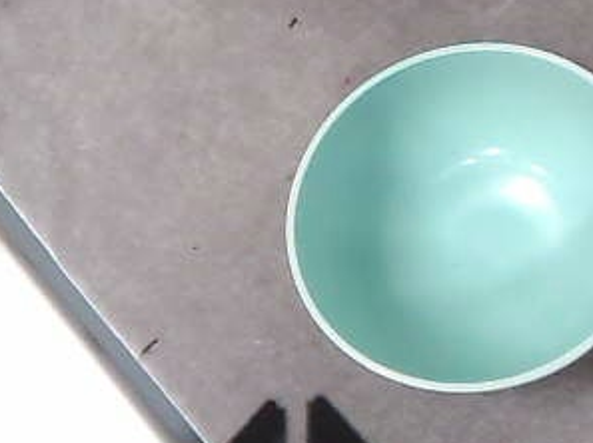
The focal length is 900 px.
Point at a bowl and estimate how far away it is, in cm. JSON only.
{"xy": [472, 226], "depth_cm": 34.2}
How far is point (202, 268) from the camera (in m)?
0.38
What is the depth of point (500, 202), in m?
0.34
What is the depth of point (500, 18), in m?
0.37
